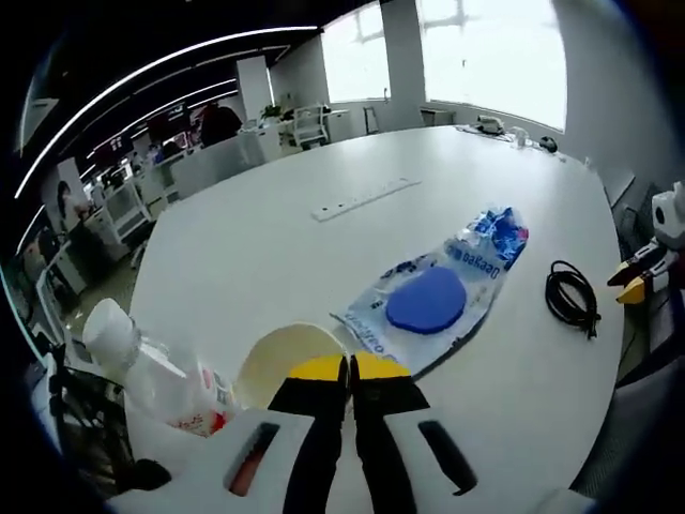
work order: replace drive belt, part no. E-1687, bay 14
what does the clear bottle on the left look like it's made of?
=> it looks like it's made of clear plastic.
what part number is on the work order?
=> E-1687
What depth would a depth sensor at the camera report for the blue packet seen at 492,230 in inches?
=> about 11.4 inches
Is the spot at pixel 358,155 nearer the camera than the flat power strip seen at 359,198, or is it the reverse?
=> the flat power strip seen at 359,198
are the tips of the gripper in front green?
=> no, they're yellow
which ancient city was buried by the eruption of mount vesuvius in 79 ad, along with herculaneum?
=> pompeii
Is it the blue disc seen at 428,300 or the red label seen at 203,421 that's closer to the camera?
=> the red label
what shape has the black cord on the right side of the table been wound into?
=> a loop
